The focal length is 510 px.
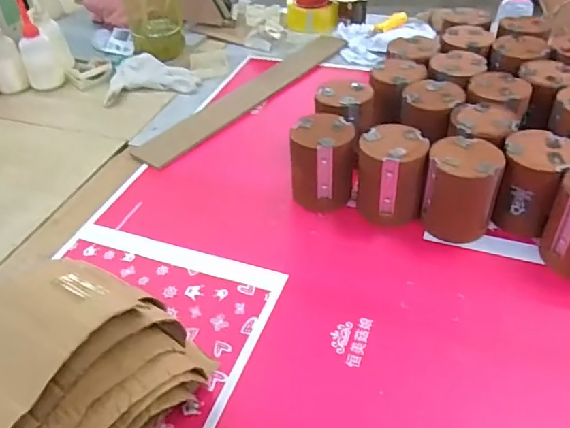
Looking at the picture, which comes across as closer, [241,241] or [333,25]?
[241,241]

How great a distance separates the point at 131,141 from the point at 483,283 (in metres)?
0.549

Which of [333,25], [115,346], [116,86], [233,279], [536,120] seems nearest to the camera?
[115,346]

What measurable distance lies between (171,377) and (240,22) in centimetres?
85.4

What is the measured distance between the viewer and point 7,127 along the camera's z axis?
2.794 feet

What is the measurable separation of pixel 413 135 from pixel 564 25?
1.834ft

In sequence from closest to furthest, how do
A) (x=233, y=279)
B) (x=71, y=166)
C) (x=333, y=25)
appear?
(x=233, y=279) < (x=71, y=166) < (x=333, y=25)

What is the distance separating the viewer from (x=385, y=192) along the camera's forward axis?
606 millimetres

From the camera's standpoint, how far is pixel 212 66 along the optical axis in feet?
3.150

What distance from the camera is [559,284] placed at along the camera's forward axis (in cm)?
55.8

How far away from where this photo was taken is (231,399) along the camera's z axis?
480 millimetres

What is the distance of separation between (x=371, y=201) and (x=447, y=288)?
0.435 ft

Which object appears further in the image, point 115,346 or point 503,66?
point 503,66

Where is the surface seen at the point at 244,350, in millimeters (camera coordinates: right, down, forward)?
(-41, 135, 515)

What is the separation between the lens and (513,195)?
58.2cm

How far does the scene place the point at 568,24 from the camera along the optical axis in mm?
938

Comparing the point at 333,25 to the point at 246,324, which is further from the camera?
the point at 333,25

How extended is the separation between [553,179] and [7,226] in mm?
681

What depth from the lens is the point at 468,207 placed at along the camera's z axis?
1.889 feet

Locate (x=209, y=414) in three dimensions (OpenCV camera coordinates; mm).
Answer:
(-69, 182, 472)

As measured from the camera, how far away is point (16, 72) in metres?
0.915

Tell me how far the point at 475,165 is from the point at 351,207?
0.169 m

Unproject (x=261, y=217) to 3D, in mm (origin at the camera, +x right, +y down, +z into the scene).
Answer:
(-31, 4, 662)
